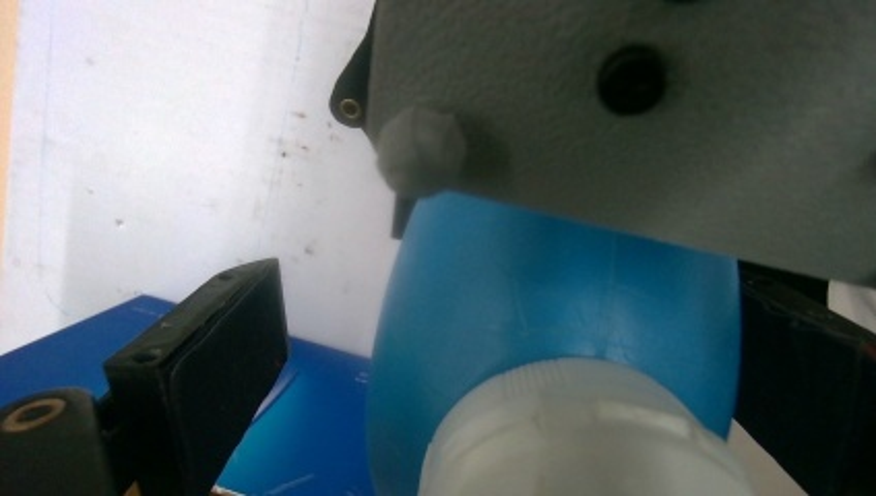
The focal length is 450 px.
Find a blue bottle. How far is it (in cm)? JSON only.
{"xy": [523, 288], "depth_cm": 6.6}
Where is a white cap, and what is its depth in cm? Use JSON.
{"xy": [571, 428], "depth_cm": 5.1}
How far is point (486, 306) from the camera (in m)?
0.07
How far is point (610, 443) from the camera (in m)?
0.05
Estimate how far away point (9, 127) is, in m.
0.34
